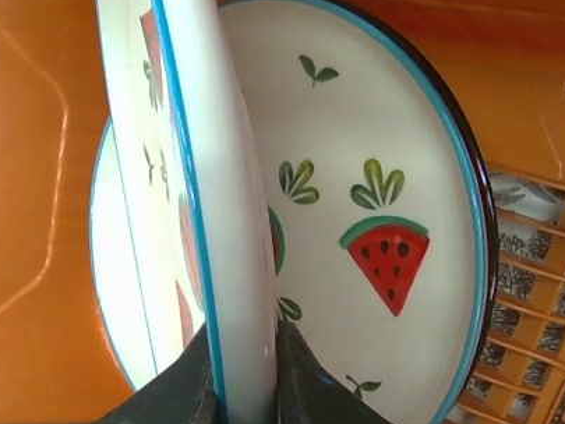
depth of the spot at pixel (286, 88)
Measure in cm.
About 17.0 centimeters.
How far does the camera sit from the spot at pixel (430, 23) (cm)?
About 20.9 centimeters.
What distance separates the spot at pixel (43, 188) from the camera (cm)?
About 30.7 centimeters.
What's the camera depth reading for the spot at pixel (119, 41) (cm)?
About 21.4 centimeters.
Camera-to-spot at pixel (558, 82) range (cm)?
About 20.6 centimeters.
